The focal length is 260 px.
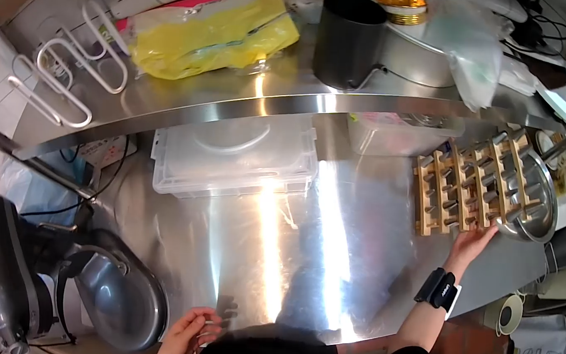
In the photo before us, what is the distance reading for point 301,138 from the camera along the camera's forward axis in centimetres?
52.5

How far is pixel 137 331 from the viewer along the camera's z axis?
446 mm

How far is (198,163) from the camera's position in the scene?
0.56m

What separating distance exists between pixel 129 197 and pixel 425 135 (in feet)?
3.23

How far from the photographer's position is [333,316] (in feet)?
7.24

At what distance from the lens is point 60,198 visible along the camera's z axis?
1.618ft

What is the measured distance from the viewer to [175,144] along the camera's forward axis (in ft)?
1.85

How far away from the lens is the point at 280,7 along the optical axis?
315 mm

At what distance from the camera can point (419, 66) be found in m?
0.29

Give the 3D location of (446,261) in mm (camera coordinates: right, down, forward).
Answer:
(344, 167, 433)

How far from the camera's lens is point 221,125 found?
0.57m

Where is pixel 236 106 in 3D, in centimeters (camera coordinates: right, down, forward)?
(-10.6, -16.3, 56.6)

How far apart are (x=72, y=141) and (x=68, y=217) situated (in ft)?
0.71

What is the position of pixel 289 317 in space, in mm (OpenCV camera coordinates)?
(18, 299, 491)
